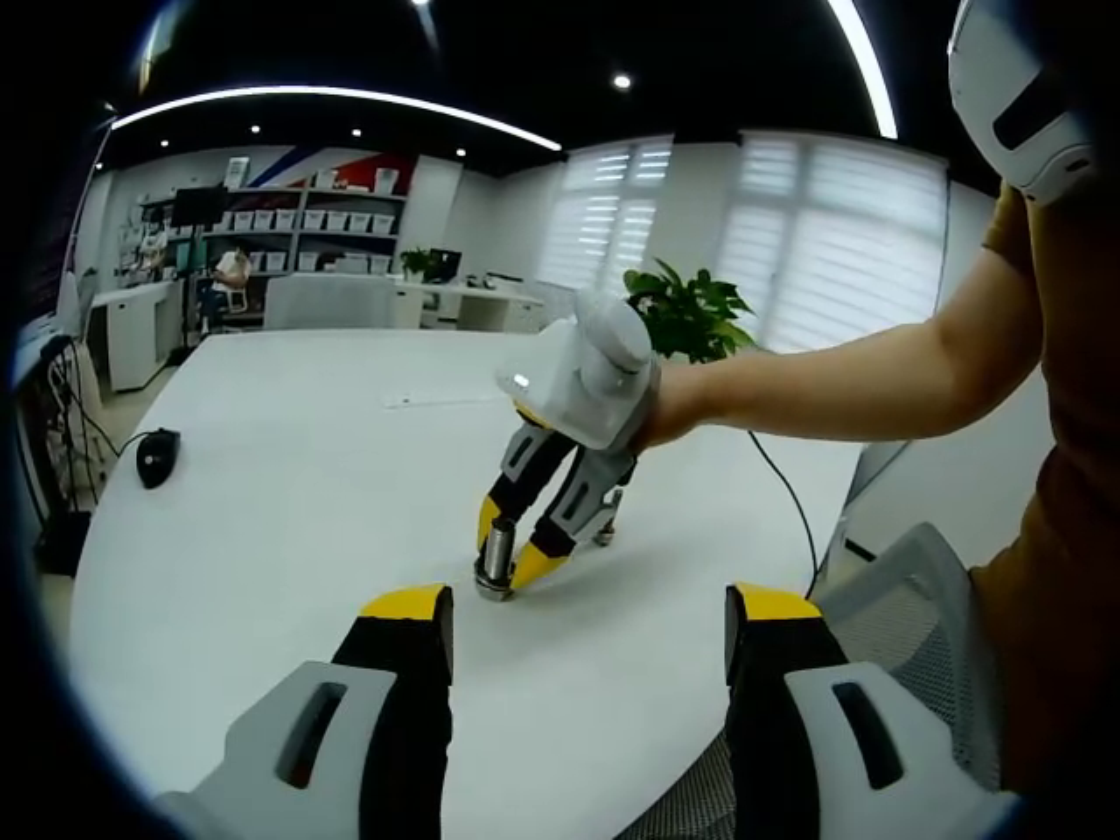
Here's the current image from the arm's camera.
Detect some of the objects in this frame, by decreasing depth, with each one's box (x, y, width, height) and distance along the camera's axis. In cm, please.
white storage bin: [369, 256, 23, 19], 371.5 cm
white storage bin: [373, 214, 21, 22], 354.4 cm
white storage bin: [374, 168, 25, 26], 330.8 cm
white window blind: [537, 138, 135, 151], 315.4 cm
white storage bin: [327, 210, 23, 21], 312.5 cm
black computer monitor: [425, 248, 37, 36], 299.7 cm
green potted plant: [623, 259, 133, 105], 85.8 cm

